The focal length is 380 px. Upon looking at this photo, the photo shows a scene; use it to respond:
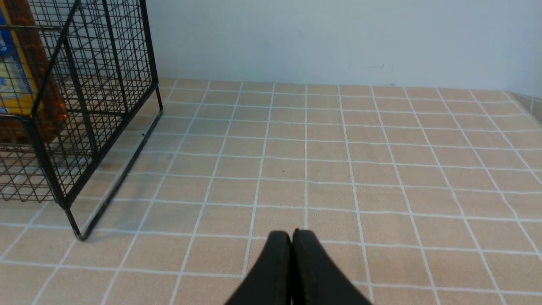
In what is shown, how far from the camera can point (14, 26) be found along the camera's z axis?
300 mm

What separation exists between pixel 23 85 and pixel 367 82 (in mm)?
435

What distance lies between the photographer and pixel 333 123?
1.606 ft

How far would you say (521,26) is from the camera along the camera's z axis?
519 mm

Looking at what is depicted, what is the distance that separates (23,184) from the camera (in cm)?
38.6

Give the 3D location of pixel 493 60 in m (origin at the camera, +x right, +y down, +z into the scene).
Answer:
(0.306, -0.141, 0.549)

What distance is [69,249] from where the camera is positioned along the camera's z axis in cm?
32.8

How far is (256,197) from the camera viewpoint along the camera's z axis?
1.242 ft

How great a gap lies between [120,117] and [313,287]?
1.267 feet

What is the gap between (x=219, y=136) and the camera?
468 millimetres

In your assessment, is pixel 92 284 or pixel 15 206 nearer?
pixel 92 284

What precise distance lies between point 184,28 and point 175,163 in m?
0.23

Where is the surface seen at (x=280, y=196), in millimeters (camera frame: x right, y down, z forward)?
(2, 37, 380)

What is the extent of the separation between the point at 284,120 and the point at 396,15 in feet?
0.69

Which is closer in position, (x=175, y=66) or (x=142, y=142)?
(x=142, y=142)

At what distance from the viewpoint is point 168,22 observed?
1.780 feet

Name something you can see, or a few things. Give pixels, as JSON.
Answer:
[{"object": "tall amber bottle", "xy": [40, 67]}]

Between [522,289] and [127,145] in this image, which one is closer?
[522,289]
